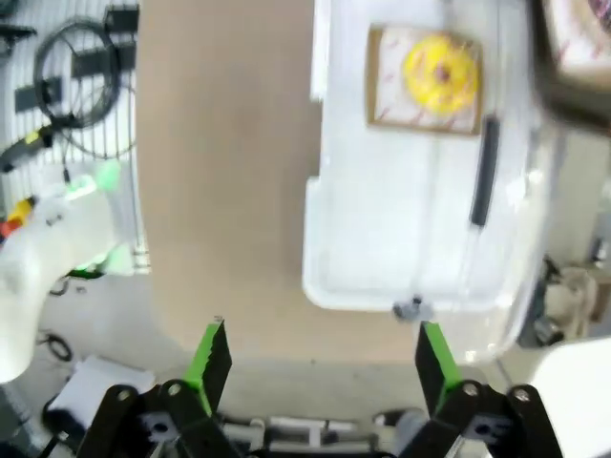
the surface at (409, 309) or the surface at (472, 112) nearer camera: The surface at (472, 112)
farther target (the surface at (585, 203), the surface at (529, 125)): The surface at (585, 203)
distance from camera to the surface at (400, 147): 41.4 cm
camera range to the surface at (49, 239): 42.9 cm
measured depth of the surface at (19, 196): 60.2 cm
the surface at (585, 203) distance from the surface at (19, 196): 212.4 cm
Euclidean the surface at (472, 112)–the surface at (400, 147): 10.4 cm
